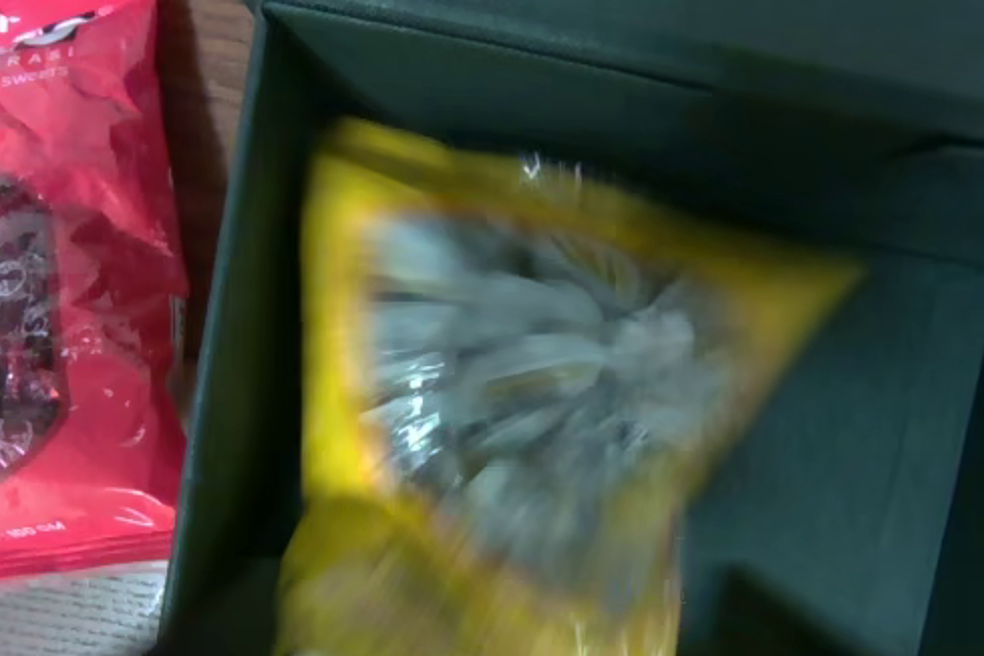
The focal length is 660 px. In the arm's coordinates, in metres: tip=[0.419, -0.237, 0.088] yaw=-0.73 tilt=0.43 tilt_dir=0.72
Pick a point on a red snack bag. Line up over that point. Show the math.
Red snack bag: pixel (15, 280)
Spot straight below the gripper: (470, 468)
Error right in the image ≈ -0.099 m
Error up in the image ≈ 0.049 m
Image right, in the arm's axes = (cos(yaw), sin(yaw)) = (cos(-0.73), sin(-0.73)) = (0.745, -0.667)
Image up, in the arm's axes = (-sin(yaw), cos(yaw)) = (0.667, 0.745)
Move = error right × image right + error up × image up = -0.099 × (0.745, -0.667) + 0.049 × (0.667, 0.745) = (-0.041, 0.103) m
Goal = tip + move = (0.419, -0.237) + (-0.041, 0.103) = (0.378, -0.134) m
Length of the move = √((-0.041)² + 0.103²) = 0.111 m
Lined up before moving (within 0.02 m)? 0.111 ≥ 0.02, so no
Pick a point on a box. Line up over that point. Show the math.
Box: pixel (940, 168)
Spot straight below the gripper: (470, 468)
Error right in the image ≈ 0.087 m
Error up in the image ≈ 0.071 m
Image right, in the arm's axes = (cos(yaw), sin(yaw)) = (cos(-0.73), sin(-0.73)) = (0.745, -0.667)
Image up, in the arm's axes = (-sin(yaw), cos(yaw)) = (0.667, 0.745)
Move = error right × image right + error up × image up = 0.087 × (0.745, -0.667) + 0.071 × (0.667, 0.745) = (0.112, -0.005) m
Goal = tip + move = (0.419, -0.237) + (0.112, -0.005) = (0.531, -0.242) m
Length of the move = √(0.112² + (-0.005)²) = 0.112 m
Lined up before moving (within 0.02 m)? 0.112 ≥ 0.02, so no
